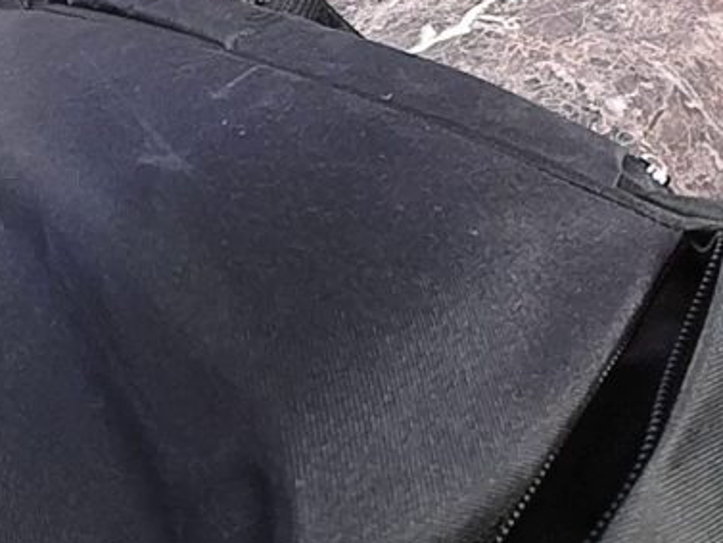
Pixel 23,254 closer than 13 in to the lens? yes
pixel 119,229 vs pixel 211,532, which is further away pixel 119,229
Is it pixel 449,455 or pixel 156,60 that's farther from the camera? pixel 156,60
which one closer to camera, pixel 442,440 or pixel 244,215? pixel 442,440
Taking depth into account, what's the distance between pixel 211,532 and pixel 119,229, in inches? 3 in
